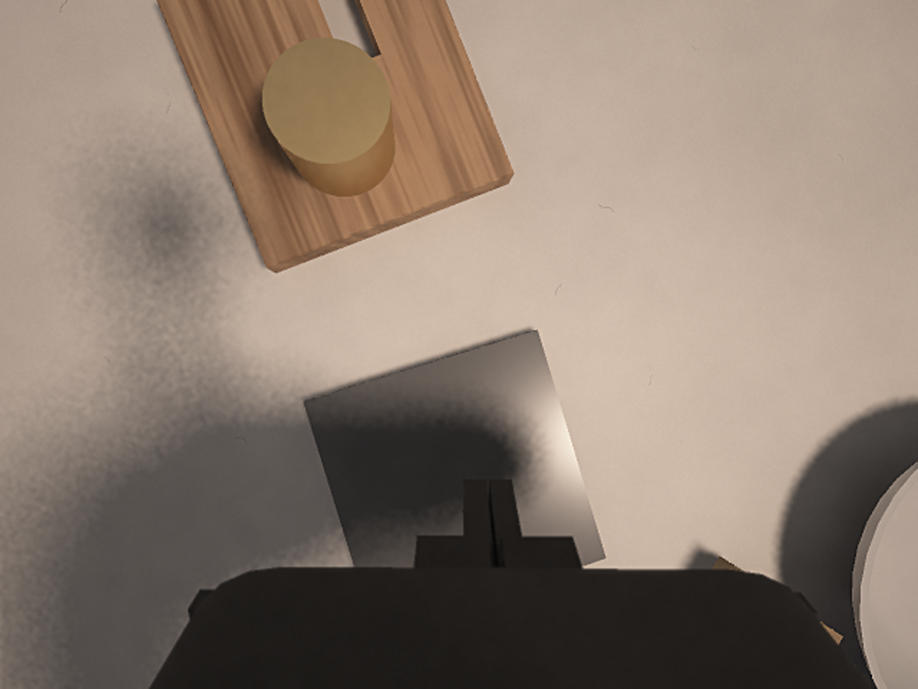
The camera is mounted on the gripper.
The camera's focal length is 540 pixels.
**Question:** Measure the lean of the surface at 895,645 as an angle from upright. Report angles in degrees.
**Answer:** 60

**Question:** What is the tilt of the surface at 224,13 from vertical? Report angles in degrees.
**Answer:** 90

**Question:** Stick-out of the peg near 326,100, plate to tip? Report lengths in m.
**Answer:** 0.03

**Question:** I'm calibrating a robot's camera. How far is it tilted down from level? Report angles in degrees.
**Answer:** 86

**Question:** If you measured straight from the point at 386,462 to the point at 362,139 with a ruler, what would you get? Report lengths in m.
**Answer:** 0.11

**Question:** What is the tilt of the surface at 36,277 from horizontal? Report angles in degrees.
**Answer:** 0

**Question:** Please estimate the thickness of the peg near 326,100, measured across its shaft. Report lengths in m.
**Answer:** 0.04

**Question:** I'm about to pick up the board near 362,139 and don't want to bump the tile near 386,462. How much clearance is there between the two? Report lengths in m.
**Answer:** 0.05

